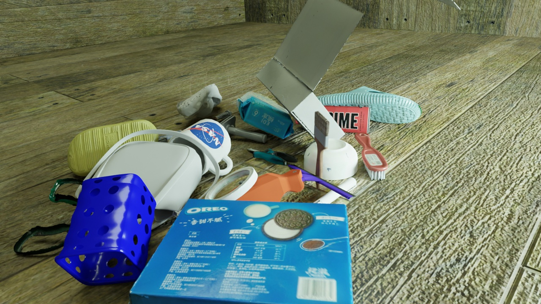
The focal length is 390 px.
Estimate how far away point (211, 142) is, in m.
0.720
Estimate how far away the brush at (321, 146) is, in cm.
65.4
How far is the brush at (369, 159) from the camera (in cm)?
77.4
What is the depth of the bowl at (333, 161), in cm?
75.1
